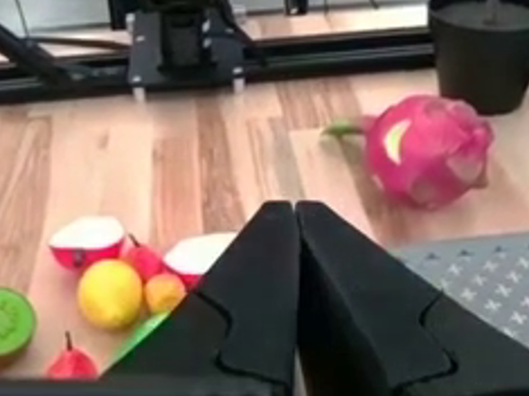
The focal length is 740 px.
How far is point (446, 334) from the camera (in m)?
0.065
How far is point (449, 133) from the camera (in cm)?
53.2
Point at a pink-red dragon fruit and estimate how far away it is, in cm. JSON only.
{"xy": [428, 138], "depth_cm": 53.5}
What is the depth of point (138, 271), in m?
0.507
